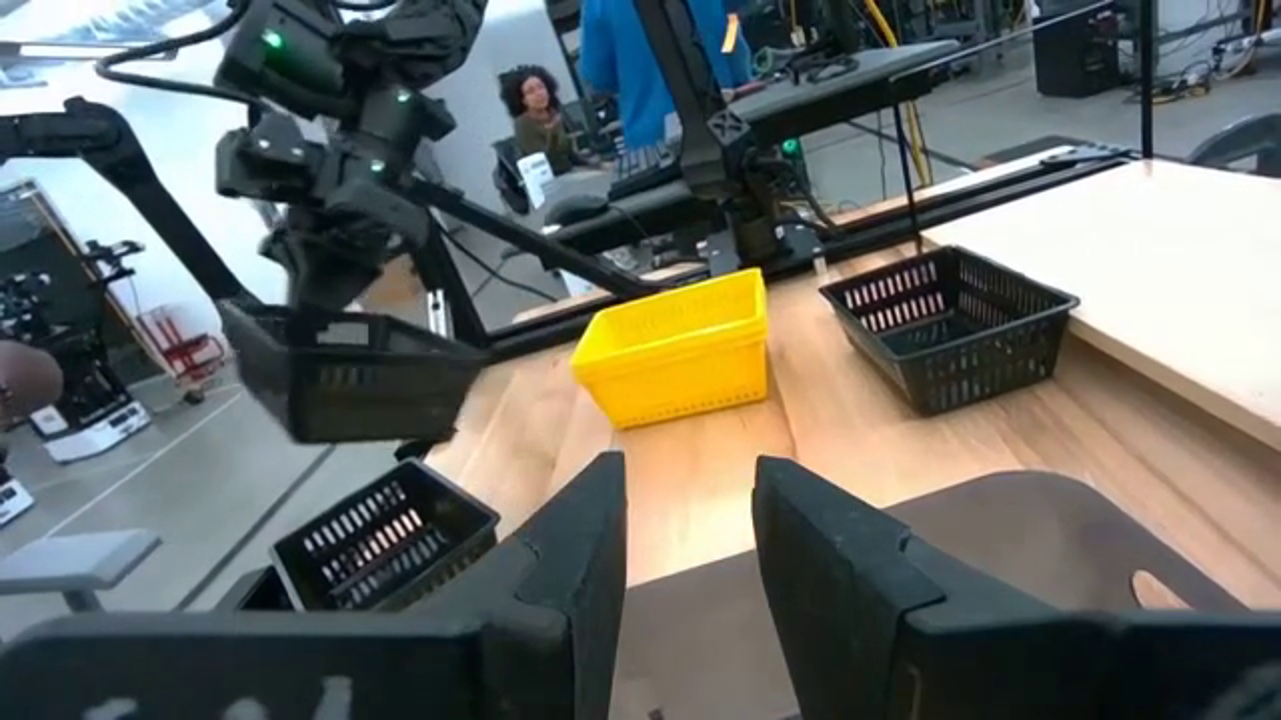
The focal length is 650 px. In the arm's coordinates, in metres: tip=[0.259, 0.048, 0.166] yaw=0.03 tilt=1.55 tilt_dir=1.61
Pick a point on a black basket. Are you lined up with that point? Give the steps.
Black basket: at (403, 533)
Going straight down, the gripper lands: below the picture
Gap right in the picture ≈ -0.246 m
Gap up in the picture ≈ 0.300 m
Picture right, in the arm's axes = (cos(yaw), sin(yaw)) = (cos(0.03), sin(0.03)) = (1.000, 0.030)
Picture up, in the arm's axes = (-sin(yaw), cos(yaw)) = (-0.030, 1.000)
Move = gap right × picture right + gap up × picture up = -0.246 × (1.000, 0.030) + 0.300 × (-0.030, 1.000) = (-0.255, 0.293) m
Target = tip + move = (0.259, 0.048) + (-0.255, 0.293) = (0.004, 0.341) m
Distance to move = √((-0.255)² + 0.293²) = 0.388 m
Lined up (within 0.02 m)? 0.388 ≥ 0.02, so no
